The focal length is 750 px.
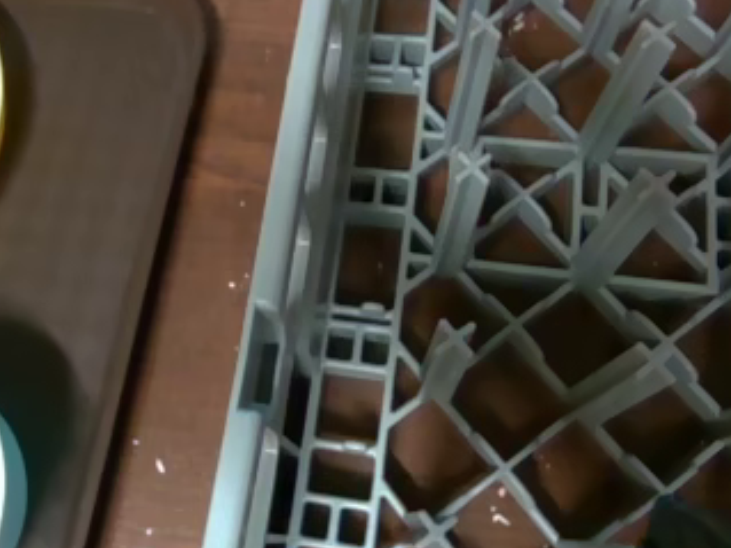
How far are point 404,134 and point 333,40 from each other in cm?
7.3

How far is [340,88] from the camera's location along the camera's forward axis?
280mm

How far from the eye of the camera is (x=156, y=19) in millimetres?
360

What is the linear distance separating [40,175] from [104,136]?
0.116 feet

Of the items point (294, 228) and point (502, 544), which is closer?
point (294, 228)

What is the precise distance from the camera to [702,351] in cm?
30.1

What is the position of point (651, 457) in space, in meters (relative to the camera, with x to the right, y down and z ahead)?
(0.104, 0.068, 0.288)

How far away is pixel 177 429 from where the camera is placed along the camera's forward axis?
0.296 metres

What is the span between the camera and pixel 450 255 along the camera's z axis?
0.942 feet

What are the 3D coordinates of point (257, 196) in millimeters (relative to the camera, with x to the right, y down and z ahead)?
(-49, -35, 330)

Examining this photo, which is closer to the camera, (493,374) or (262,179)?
(493,374)

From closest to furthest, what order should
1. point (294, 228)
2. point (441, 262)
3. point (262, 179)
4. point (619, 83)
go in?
point (294, 228), point (619, 83), point (441, 262), point (262, 179)

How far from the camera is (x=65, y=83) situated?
349 millimetres

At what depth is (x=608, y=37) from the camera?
1.069ft

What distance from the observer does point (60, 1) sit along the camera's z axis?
0.365 meters

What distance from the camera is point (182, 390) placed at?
0.987 feet

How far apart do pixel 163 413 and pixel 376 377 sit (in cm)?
8.9

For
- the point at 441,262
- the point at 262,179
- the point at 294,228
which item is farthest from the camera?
the point at 262,179

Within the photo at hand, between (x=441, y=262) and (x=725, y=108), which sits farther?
(x=725, y=108)

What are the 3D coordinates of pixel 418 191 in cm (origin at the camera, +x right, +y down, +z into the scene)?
(2.1, -3.4, 31.9)

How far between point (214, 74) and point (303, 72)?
13.2 cm

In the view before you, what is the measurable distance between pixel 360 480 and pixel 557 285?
10.8 cm

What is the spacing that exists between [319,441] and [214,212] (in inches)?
4.48
